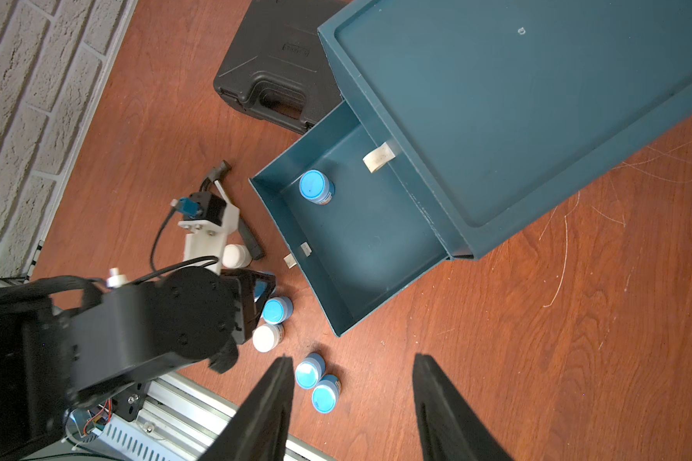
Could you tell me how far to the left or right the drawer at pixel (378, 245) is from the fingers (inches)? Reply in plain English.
The left/right displacement of the drawer at pixel (378, 245) relative to the tool tip is 0.9 in right.

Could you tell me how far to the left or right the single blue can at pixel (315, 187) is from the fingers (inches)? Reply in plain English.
The left/right displacement of the single blue can at pixel (315, 187) relative to the tool tip is 2.1 in left.

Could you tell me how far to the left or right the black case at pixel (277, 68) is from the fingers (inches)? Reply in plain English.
The left/right displacement of the black case at pixel (277, 68) relative to the tool tip is 4.7 in left.

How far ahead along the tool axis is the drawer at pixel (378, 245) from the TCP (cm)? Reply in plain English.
Looking down the gripper's axis, the fingertips are behind the drawer at pixel (378, 245) by 22.3 cm.

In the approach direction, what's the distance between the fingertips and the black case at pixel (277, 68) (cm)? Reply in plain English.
Counting only the direction the gripper points, the black case at pixel (277, 68) is ahead of the jaw tips by 36.5 cm.

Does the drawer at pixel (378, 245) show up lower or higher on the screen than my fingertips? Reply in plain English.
The drawer at pixel (378, 245) is higher in the photo.

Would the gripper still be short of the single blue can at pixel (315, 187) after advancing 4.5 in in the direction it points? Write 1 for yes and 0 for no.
1

